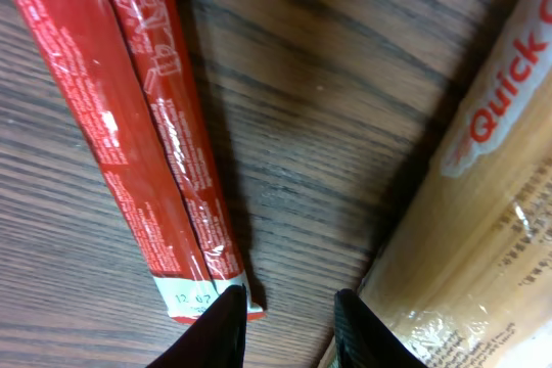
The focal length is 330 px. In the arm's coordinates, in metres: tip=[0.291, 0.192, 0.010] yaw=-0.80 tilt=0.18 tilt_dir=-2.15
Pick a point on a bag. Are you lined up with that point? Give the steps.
Bag: at (518, 204)
Spot straight below the gripper: (289, 261)
Gap right in the picture ≈ 0.042 m
Gap up in the picture ≈ 0.044 m
Picture right, in the arm's axes = (cos(yaw), sin(yaw)) = (cos(-0.80), sin(-0.80)) = (0.697, -0.717)
Picture up, in the arm's axes = (-sin(yaw), cos(yaw)) = (0.717, 0.697)
Move = gap right × picture right + gap up × picture up = 0.042 × (0.697, -0.717) + 0.044 × (0.717, 0.697) = (0.061, 0.001) m
Target = tip + move = (0.291, 0.192) + (0.061, 0.001) = (0.352, 0.193) m
Length of the move = √(0.061² + 0.001²) = 0.061 m
Lined up (within 0.02 m)? 0.061 ≥ 0.02, so no
